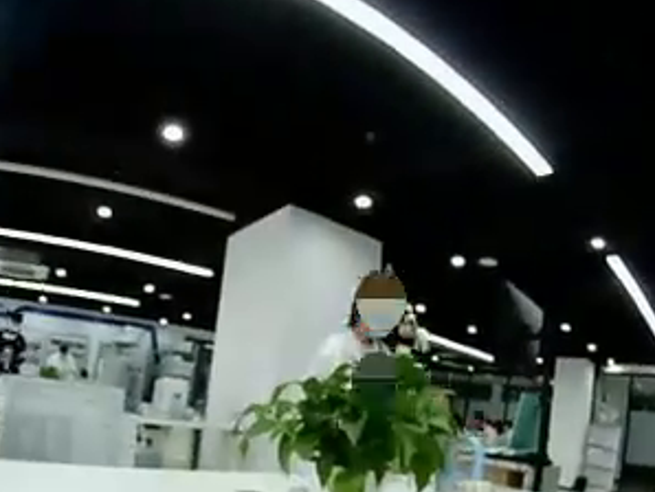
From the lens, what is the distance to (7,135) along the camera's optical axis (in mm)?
2470

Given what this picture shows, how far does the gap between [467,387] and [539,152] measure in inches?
121.36

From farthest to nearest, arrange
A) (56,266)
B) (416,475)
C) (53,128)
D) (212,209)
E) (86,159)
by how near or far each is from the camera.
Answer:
1. (56,266)
2. (212,209)
3. (86,159)
4. (53,128)
5. (416,475)

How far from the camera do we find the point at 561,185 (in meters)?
2.833

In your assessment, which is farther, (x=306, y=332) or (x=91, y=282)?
(x=91, y=282)

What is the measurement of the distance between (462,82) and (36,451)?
226.2cm

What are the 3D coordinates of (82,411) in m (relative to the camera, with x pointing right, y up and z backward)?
(-0.867, -0.565, -1.403)

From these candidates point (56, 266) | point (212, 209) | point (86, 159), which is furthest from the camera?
point (56, 266)

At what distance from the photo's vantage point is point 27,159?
2.772 metres

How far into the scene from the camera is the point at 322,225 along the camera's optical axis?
10.884 ft

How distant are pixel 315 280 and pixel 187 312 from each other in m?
2.278

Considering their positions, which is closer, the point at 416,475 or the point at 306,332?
the point at 416,475

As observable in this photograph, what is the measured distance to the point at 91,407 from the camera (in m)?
1.429

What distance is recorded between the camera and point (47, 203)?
3.481 m

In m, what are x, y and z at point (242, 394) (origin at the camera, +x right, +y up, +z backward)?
(-0.564, -0.999, -2.976)

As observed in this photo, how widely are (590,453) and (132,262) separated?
5431 millimetres

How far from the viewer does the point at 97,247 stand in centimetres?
415.9

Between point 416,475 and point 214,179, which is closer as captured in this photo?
point 416,475

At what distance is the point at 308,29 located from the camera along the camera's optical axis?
6.532ft

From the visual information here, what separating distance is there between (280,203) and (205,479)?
267.8 centimetres

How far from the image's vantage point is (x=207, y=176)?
3194 mm

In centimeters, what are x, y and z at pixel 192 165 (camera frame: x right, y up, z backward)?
(-87.6, 57.4, -306.2)

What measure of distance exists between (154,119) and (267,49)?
87.0 cm
